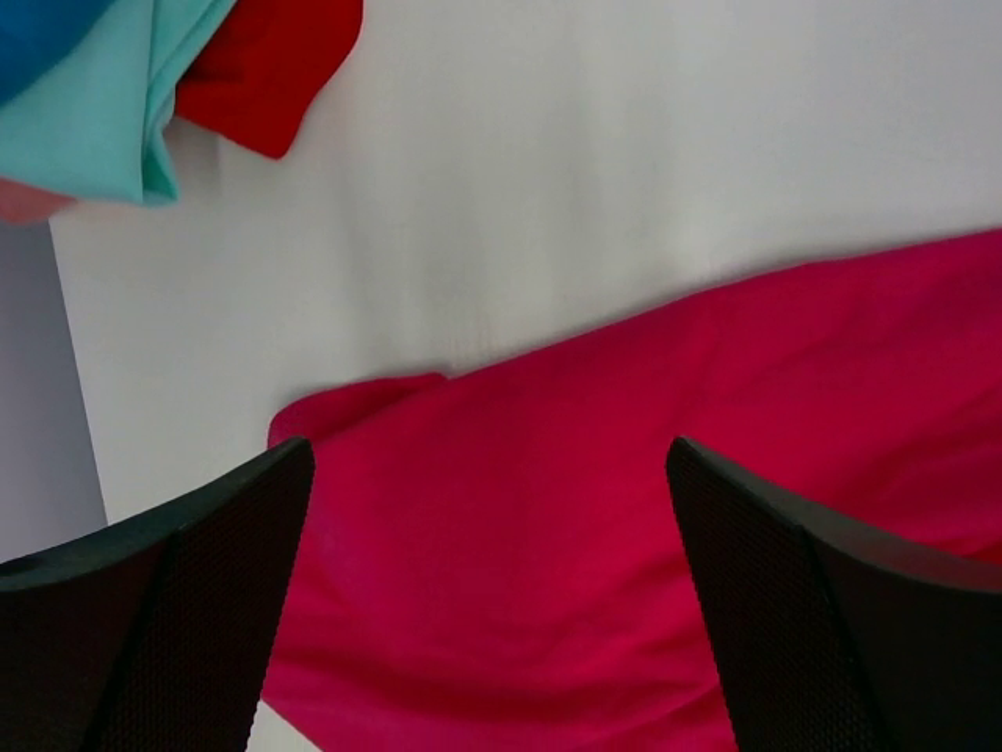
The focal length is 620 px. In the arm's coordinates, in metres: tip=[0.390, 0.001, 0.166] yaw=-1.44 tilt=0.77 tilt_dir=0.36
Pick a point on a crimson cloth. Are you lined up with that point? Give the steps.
Crimson cloth: at (492, 596)
Spot straight below the gripper: (557, 378)
Offset right in the image ≈ -0.030 m
Offset up in the image ≈ -0.109 m
Image right, in the arm's axes = (cos(yaw), sin(yaw)) = (cos(-1.44), sin(-1.44)) = (0.130, -0.991)
Image up, in the arm's axes = (-sin(yaw), cos(yaw)) = (0.991, 0.130)
Move = offset right × image right + offset up × image up = -0.030 × (0.130, -0.991) + (-0.109) × (0.991, 0.130) = (-0.112, 0.016) m
Target = tip + move = (0.390, 0.001) + (-0.112, 0.016) = (0.278, 0.017) m
Distance to move = √((-0.112)² + 0.016²) = 0.113 m
Lined up (within 0.02 m)? 0.113 ≥ 0.02, so no
